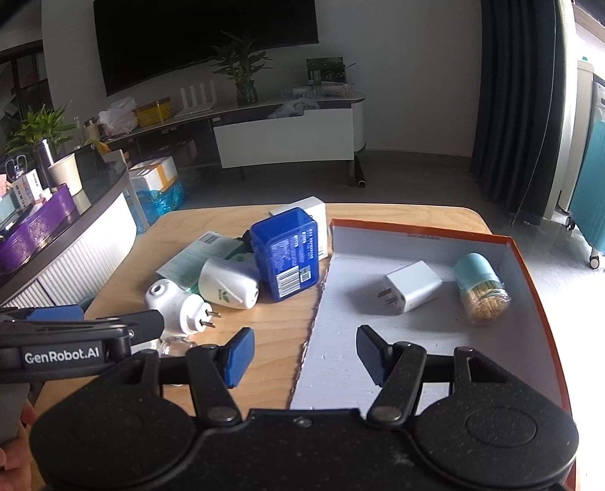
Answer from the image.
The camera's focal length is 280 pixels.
What's the camera-distance offset of the spot at (231, 115) beyond the toothpick jar at (478, 287)?
[a] 1368 mm [b] 893 mm [c] 583 mm [d] 381 mm
[b] 893 mm
Tell me whether the spot at (385, 129) is closer to the camera than the white charger at (410, 286).
[a] Yes [b] No
[b] No
Estimate the distance from the camera to the orange-rimmed tray at (521, 266).
[a] 238 mm [b] 158 mm
[a] 238 mm
Determine whether the spot at (162, 347) is located at a distance greater than 400 mm from the camera.
[a] Yes [b] No
[b] No
the spot at (284, 200) further than 600 mm from cam
[a] No [b] Yes
[b] Yes
How far apart, point to point, are the orange-rimmed tray at (521, 266) and the spot at (231, 115)?
[a] 2176 mm [b] 1250 mm
[b] 1250 mm
